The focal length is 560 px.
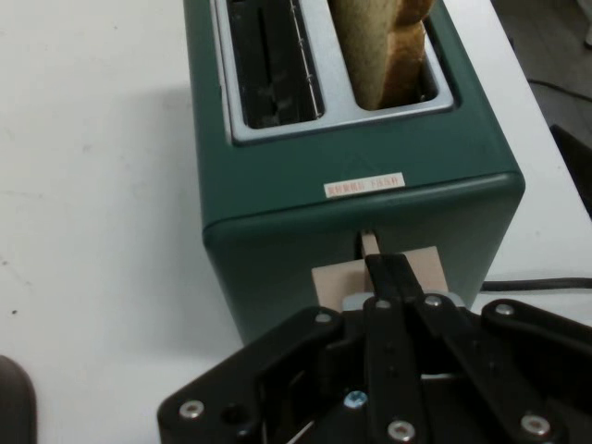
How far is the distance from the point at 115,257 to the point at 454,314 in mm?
296

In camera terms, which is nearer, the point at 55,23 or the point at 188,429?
the point at 188,429

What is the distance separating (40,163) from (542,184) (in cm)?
37.3

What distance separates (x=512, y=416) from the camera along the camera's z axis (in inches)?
3.80

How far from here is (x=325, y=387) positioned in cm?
14.2

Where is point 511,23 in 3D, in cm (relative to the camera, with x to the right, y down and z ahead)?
(49.1, -45.1, 128.7)

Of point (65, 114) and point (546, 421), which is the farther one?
point (65, 114)

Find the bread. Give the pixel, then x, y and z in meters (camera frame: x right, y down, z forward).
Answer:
(384, 45), at (0.039, -0.078, 0.251)

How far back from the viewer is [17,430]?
1.003ft

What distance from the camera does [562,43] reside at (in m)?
1.243

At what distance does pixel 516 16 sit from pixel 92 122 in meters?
1.146

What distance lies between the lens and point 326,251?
226 millimetres

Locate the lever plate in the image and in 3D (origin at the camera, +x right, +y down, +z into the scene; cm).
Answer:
(334, 277), at (1.4, 2.1, 21.0)

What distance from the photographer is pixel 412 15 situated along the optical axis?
234mm

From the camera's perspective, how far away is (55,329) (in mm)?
363

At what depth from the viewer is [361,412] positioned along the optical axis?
10.9 centimetres

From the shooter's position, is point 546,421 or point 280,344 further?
point 280,344

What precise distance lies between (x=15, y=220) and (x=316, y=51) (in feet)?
0.896

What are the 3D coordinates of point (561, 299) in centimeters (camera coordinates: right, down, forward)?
(16.7, 4.9, 35.7)
